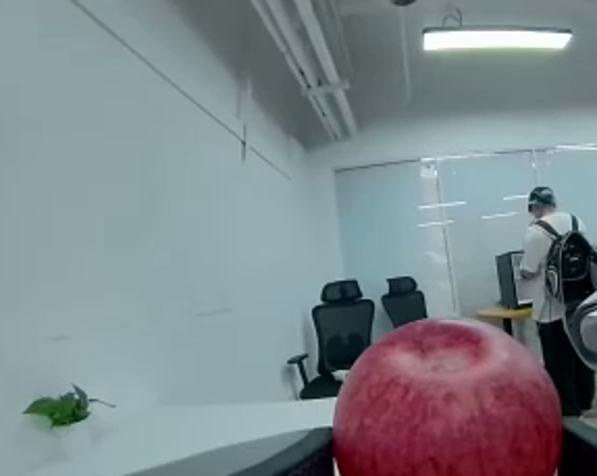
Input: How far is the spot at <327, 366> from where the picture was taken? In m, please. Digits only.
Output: 2.43
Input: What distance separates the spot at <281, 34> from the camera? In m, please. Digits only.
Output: 1.97
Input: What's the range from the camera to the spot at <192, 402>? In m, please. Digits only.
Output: 1.38
